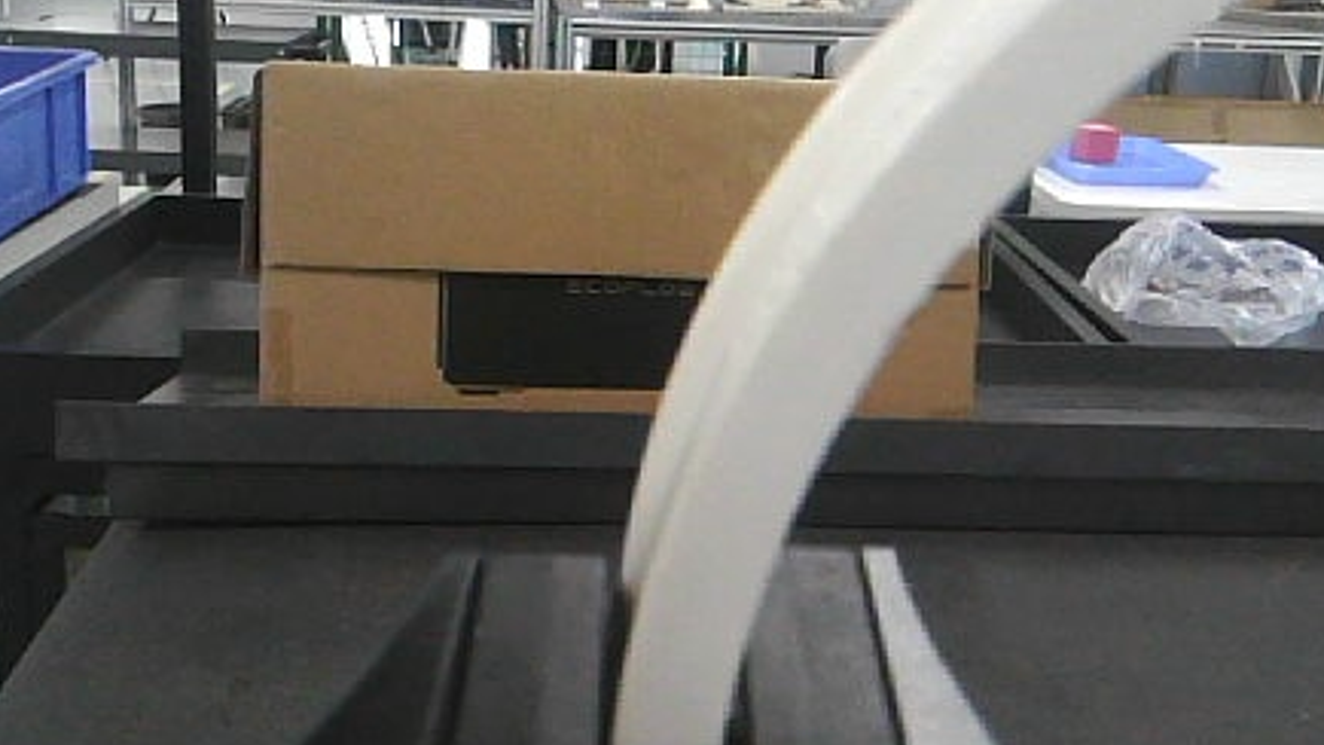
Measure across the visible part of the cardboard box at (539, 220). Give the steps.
Real span ≈ 20.9 cm
Endpoints: (536, 406), (543, 73)
Span in the image = √((543 - 536)² + (406 - 73)²) = 333 px
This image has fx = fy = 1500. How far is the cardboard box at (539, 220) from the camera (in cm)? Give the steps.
Distance from the camera = focal length × real span / span in the image = 1500 × 20.9 / 333 = 94.1 cm
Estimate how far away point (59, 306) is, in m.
1.458
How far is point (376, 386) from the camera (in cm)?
93.8
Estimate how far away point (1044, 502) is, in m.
0.969
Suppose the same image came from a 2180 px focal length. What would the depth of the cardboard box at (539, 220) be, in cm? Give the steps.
Distance from the camera = focal length × real span / span in the image = 2180 × 20.9 / 333 = 136.8 cm
